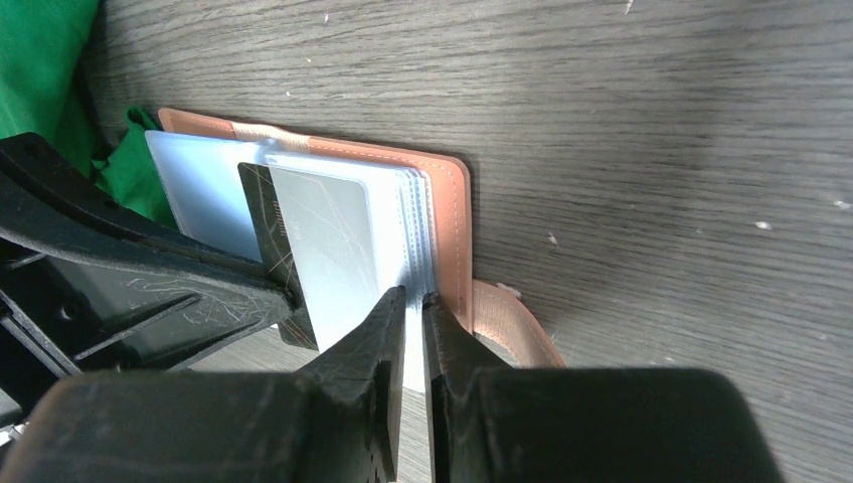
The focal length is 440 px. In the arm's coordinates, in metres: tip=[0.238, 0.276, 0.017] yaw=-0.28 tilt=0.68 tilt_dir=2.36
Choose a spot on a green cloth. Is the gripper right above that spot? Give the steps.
Green cloth: pixel (45, 25)
Spot straight below the gripper: (425, 287)
Error right in the picture ≈ -0.160 m
Error up in the picture ≈ 0.077 m
Picture right, in the arm's axes = (cos(yaw), sin(yaw)) = (cos(-0.28), sin(-0.28)) = (0.961, -0.276)
Picture up, in the arm's axes = (-sin(yaw), cos(yaw)) = (0.276, 0.961)
Move = error right × picture right + error up × picture up = -0.160 × (0.961, -0.276) + 0.077 × (0.276, 0.961) = (-0.133, 0.118) m
New position = tip + move = (0.238, 0.276) + (-0.133, 0.118) = (0.105, 0.394) m
Distance to move = √((-0.133)² + 0.118²) = 0.178 m
Lined up (within 0.02 m)? 0.178 ≥ 0.02, so no
